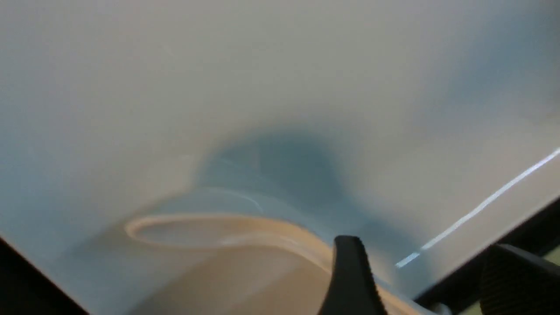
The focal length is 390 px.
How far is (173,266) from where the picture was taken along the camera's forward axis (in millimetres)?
165

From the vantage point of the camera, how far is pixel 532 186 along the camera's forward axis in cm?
22.3

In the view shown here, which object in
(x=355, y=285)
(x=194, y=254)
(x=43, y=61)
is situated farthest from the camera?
(x=194, y=254)

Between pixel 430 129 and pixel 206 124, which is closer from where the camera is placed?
pixel 206 124

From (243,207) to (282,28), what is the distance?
0.244ft

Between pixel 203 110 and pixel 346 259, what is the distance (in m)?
0.09

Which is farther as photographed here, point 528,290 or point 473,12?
point 473,12

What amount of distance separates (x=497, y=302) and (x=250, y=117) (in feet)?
0.35

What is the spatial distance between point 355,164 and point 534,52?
0.348 feet

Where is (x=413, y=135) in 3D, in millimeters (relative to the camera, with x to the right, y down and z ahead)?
(63, -13, 190)

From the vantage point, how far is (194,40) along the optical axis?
0.479 feet

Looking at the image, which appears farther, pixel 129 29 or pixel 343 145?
pixel 343 145

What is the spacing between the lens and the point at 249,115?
0.528 feet

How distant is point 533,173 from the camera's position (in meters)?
0.22

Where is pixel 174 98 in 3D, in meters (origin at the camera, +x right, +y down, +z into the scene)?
(-0.041, -0.024, 0.150)

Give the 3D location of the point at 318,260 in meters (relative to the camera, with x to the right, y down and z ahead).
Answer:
(0.017, 0.046, 0.186)

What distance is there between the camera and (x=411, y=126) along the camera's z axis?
0.616 feet

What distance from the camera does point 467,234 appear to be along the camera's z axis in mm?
219

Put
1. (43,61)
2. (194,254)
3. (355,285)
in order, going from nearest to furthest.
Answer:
(355,285), (43,61), (194,254)

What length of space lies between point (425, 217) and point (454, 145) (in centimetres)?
4.0

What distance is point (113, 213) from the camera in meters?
0.15

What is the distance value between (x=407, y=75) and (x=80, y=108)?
0.14 meters

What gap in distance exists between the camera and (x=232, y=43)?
150 mm
